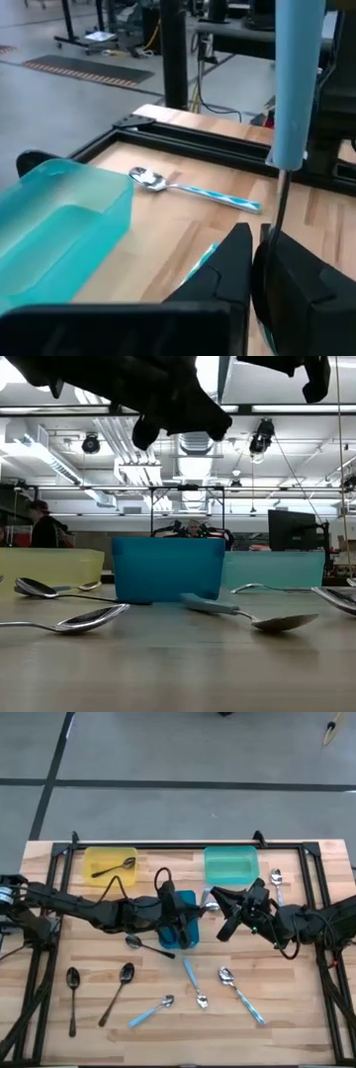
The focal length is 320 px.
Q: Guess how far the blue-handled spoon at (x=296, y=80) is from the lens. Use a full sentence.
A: The camera is separated from the blue-handled spoon at (x=296, y=80) by 0.2 feet.
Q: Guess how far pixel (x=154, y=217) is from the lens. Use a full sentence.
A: The camera is separated from pixel (x=154, y=217) by 1.5 feet.
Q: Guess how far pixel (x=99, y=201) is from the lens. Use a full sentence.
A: The camera is separated from pixel (x=99, y=201) by 1.5 feet.
